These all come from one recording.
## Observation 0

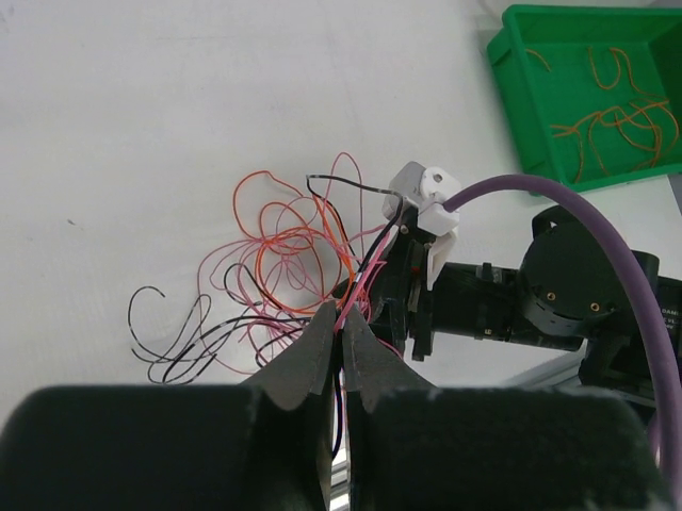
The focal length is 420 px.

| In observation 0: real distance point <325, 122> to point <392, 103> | 3.7 inches |
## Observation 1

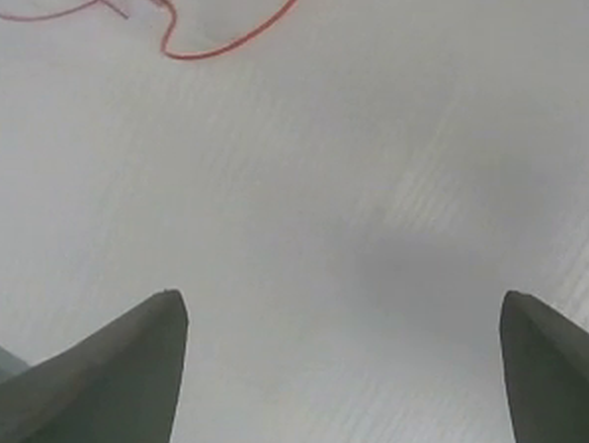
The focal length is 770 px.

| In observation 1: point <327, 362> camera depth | 12.4 inches |
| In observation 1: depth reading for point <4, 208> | 13.8 inches |
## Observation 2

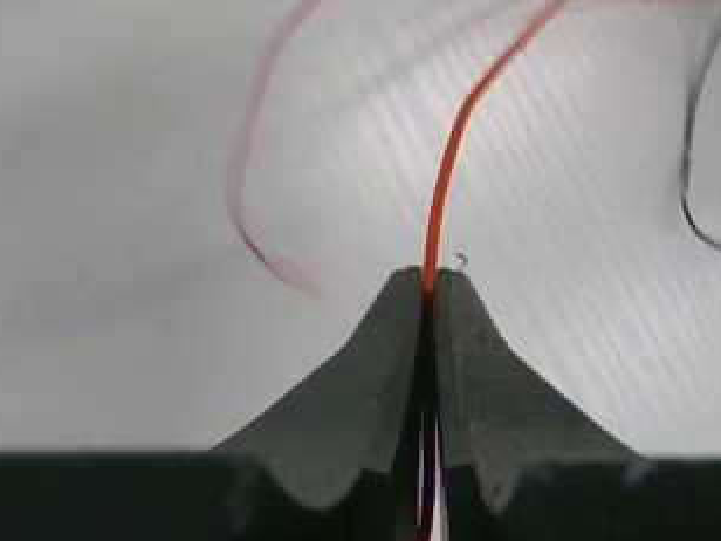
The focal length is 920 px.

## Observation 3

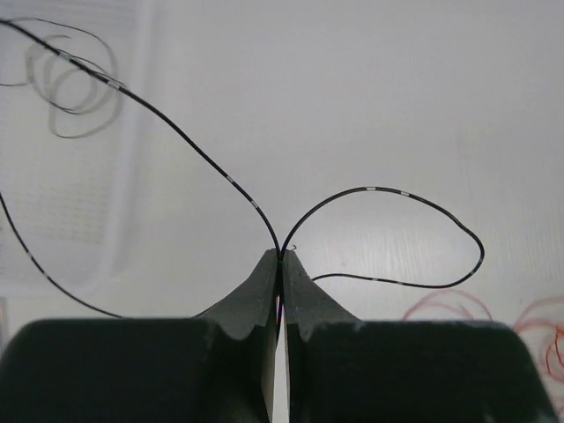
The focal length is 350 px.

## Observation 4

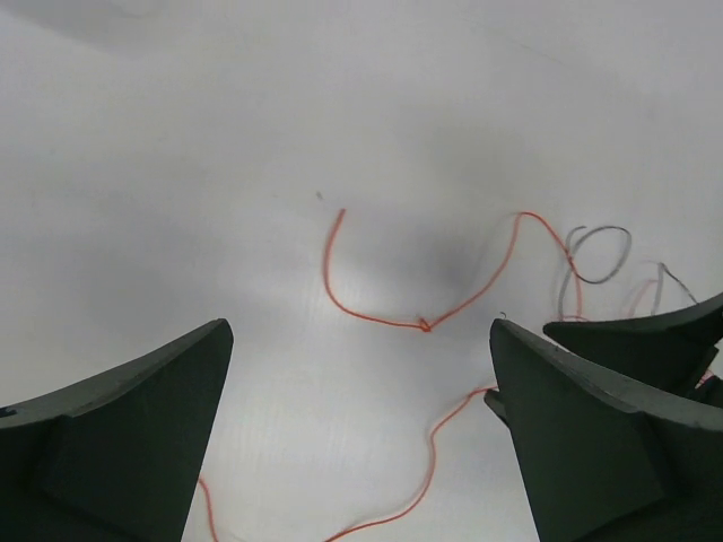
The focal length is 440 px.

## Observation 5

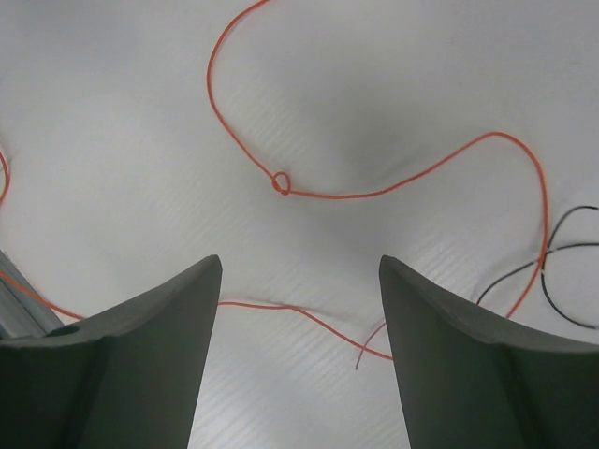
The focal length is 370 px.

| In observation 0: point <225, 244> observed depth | 16.0 inches |
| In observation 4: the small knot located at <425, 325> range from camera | 14.2 inches |
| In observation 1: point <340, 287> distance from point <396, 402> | 2.0 inches |
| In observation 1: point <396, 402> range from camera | 12.2 inches |
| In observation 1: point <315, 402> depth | 12.5 inches |
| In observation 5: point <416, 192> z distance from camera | 8.6 inches |
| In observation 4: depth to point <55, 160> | 11.2 inches |
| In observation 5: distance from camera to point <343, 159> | 8.8 inches |
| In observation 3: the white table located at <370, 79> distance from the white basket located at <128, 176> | 13.1 inches |
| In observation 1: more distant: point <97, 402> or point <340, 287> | point <340, 287> |
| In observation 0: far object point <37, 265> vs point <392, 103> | point <392, 103> |
